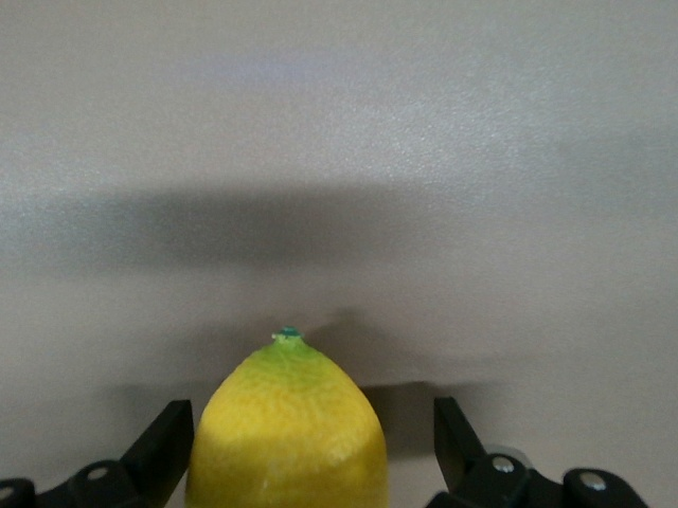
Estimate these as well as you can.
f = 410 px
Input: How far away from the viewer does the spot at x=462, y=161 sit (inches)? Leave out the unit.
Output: 5.4
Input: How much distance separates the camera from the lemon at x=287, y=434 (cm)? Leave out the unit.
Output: 10.7
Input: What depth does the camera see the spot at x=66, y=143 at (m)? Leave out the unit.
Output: 0.140
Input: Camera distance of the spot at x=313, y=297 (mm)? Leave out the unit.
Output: 148
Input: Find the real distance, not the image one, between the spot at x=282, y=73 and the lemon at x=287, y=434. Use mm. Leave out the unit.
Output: 111
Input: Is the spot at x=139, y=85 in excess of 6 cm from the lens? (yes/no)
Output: yes
